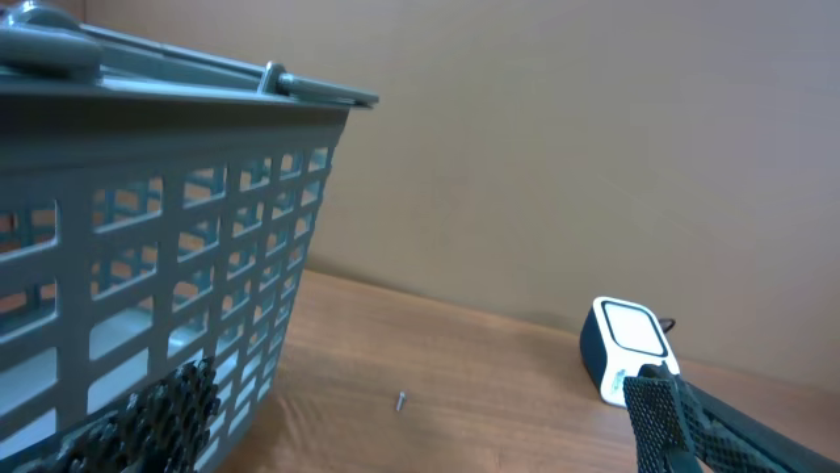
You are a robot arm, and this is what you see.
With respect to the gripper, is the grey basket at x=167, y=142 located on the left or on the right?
left
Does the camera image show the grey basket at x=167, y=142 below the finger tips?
no
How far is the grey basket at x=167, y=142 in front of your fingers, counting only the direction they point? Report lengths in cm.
about 4.7cm
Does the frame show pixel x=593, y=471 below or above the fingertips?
below
